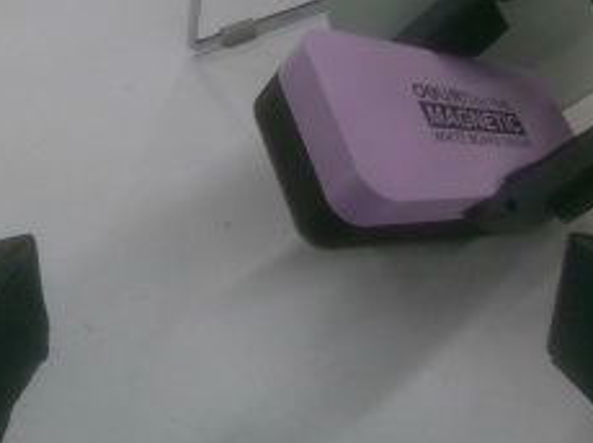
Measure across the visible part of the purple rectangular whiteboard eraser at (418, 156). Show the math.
Real size ≈ 7.2 cm
Opposite edges: (259, 125), (510, 175)
Apparent size = √((510 - 259)² + (175 - 125)²) = 256 px
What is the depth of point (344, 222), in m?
0.136
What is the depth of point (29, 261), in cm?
8.0
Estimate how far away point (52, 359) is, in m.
0.165
